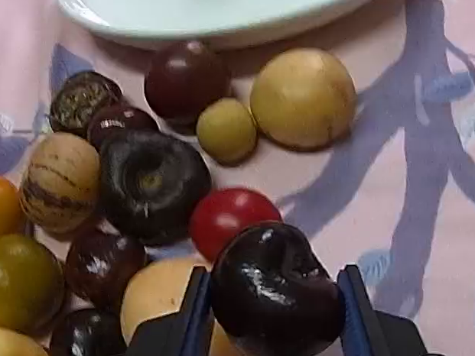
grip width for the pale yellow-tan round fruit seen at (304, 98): 4.5 centimetres
